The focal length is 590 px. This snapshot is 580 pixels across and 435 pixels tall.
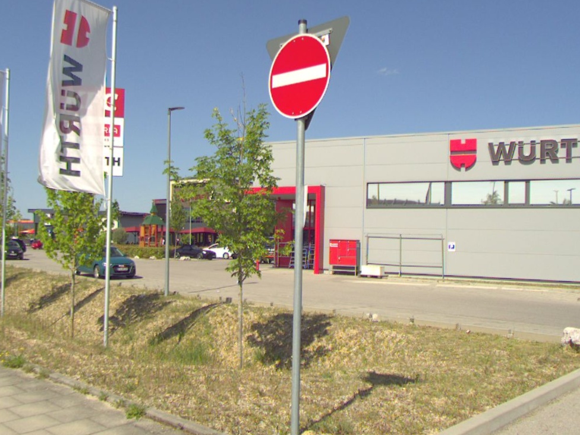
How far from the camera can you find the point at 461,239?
27.6 m

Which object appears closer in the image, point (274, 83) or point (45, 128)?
point (274, 83)

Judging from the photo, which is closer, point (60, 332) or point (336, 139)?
point (60, 332)

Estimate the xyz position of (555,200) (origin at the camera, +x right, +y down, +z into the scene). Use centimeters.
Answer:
(1133, -70, 2622)

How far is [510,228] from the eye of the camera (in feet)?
87.9

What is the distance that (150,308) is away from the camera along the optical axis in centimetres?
1759

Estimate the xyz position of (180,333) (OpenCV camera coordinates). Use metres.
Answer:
(-2.85, 2.91, 15.18)

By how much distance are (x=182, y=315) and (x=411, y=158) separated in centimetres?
1595

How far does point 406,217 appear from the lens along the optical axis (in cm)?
2864

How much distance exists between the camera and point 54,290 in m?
23.6

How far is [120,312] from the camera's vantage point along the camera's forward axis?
59.5ft

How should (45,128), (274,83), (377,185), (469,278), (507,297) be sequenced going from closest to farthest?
(274,83) < (45,128) < (507,297) < (469,278) < (377,185)

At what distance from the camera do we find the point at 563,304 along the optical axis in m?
17.5

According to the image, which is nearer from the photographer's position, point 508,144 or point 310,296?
point 310,296

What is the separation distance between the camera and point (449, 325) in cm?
1267

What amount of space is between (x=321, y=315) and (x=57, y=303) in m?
12.1

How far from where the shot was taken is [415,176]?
28534 millimetres

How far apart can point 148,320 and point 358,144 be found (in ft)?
53.4

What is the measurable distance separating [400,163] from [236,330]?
16609mm

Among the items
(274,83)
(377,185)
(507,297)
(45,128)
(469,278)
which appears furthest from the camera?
(377,185)

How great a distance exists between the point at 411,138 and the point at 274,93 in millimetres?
24927

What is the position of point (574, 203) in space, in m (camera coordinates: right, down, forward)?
(12.02, -0.56, 25.96)

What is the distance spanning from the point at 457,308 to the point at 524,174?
1222 cm
